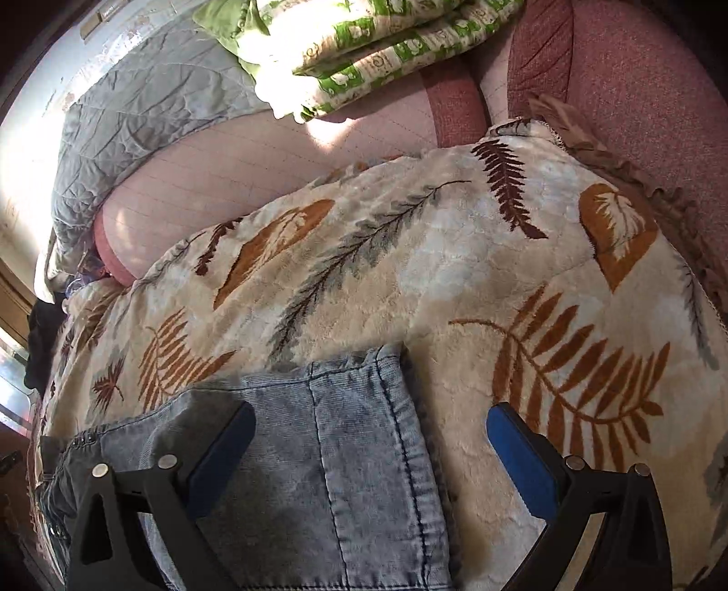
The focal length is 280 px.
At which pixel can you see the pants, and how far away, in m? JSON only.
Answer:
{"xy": [355, 432], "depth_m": 0.166}

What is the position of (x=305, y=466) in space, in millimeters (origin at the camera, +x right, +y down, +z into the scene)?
(-41, 95, 163)

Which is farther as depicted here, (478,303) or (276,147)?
(276,147)

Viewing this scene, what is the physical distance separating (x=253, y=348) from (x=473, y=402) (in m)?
0.180

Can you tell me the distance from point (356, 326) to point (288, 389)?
2.70 inches

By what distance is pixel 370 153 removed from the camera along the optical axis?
34.8 centimetres

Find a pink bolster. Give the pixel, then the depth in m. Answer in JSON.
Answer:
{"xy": [255, 155], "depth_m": 0.327}

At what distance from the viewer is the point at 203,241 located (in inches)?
14.44

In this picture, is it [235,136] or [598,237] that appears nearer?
[598,237]

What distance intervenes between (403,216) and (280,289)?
0.140m

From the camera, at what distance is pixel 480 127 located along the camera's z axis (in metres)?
0.340

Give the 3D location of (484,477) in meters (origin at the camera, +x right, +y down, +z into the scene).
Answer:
(0.067, 0.089, 0.133)

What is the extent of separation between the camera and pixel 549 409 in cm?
14.1

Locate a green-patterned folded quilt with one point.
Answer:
(364, 50)

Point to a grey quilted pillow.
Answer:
(150, 91)

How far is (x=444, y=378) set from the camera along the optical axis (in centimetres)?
17.0

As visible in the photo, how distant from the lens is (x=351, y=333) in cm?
20.7

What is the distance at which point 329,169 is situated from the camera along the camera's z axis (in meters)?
0.361

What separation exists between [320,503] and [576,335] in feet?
0.673

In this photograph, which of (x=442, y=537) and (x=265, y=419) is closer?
(x=442, y=537)

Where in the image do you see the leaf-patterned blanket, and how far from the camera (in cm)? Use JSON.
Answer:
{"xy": [455, 255], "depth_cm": 21.5}

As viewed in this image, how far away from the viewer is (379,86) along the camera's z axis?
0.830 ft
